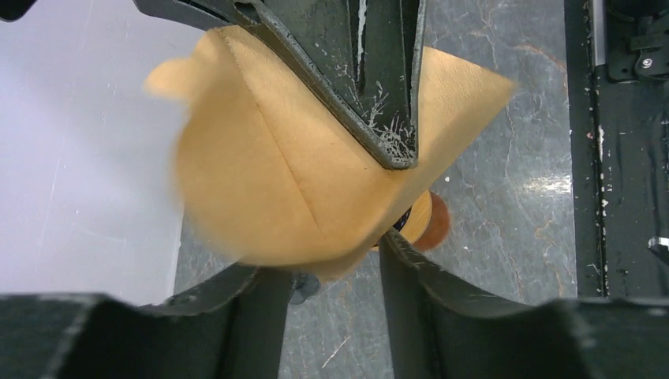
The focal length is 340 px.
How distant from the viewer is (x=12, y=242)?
499mm

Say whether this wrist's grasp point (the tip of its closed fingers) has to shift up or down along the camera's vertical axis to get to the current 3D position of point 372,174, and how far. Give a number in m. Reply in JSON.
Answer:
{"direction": "up", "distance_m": 0.024}

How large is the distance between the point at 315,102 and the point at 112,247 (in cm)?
65.7

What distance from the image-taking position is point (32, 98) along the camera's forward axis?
1.710 feet

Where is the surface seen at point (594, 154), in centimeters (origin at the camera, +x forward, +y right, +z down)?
(41.4, 31.3, -4.4)

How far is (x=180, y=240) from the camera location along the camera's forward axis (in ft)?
2.388

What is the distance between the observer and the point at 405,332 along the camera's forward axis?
9.1cm

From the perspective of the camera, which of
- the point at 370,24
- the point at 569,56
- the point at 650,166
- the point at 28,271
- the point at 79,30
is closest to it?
the point at 370,24

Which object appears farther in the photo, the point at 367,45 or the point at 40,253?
the point at 40,253

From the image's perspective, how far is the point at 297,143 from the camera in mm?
119

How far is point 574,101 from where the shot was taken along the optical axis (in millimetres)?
436

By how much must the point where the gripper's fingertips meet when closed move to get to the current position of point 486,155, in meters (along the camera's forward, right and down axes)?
(0.318, 0.203, -0.067)

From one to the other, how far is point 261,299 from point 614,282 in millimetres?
446

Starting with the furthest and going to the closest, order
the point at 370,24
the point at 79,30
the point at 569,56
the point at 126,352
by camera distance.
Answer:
the point at 79,30 > the point at 569,56 > the point at 370,24 > the point at 126,352

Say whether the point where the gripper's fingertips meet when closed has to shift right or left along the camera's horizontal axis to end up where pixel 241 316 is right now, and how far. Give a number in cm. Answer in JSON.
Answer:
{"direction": "left", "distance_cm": 1.8}

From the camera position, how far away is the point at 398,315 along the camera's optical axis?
0.332 ft

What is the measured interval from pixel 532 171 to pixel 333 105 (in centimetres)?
40.5

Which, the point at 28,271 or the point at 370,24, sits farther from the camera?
the point at 28,271

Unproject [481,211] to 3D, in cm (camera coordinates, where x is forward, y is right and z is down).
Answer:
(45.7, 19.0, 2.8)

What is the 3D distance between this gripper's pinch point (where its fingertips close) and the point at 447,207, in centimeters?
36.3

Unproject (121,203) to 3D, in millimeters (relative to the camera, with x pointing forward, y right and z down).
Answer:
(633, -408, 24)

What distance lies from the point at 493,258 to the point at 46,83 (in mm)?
720

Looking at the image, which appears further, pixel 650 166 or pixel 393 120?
pixel 650 166

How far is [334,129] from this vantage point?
121 millimetres

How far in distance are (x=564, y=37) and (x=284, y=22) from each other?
1.584 feet

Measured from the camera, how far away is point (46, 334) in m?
0.031

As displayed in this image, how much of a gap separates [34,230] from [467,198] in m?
0.652
